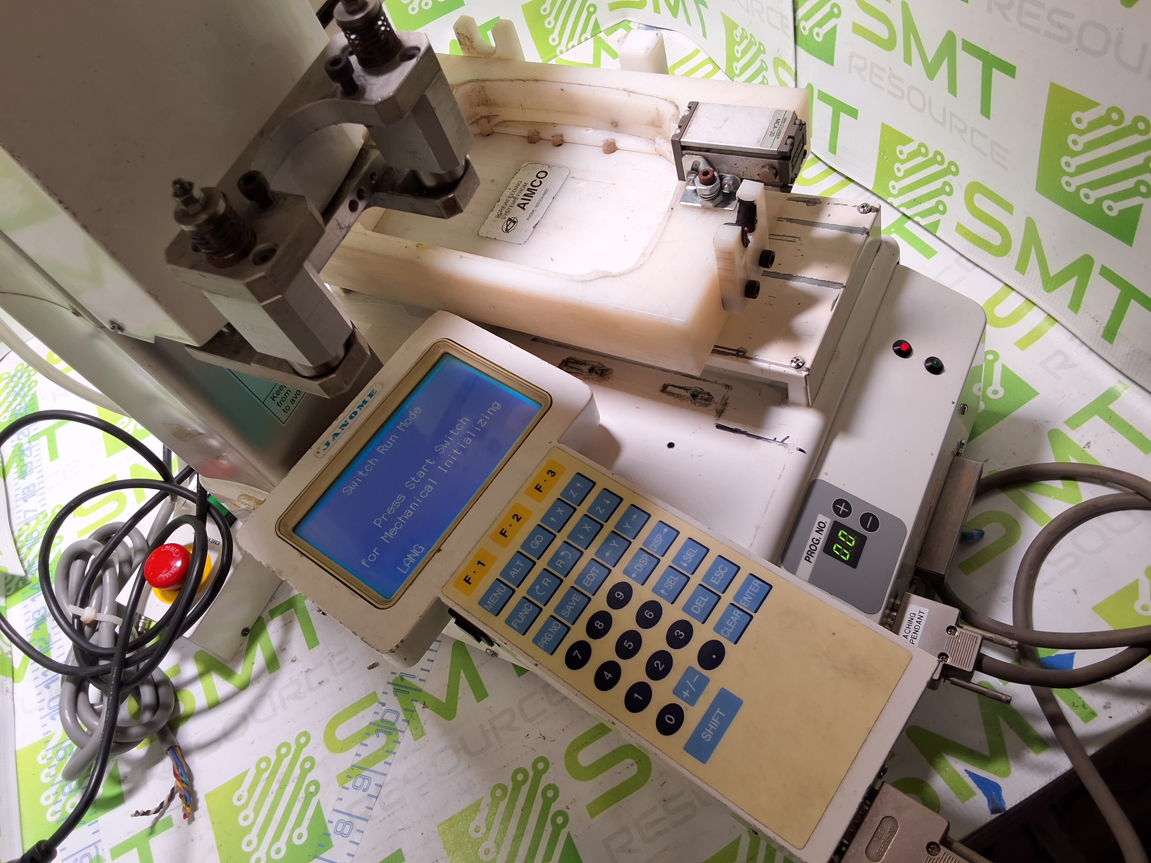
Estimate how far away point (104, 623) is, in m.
0.573
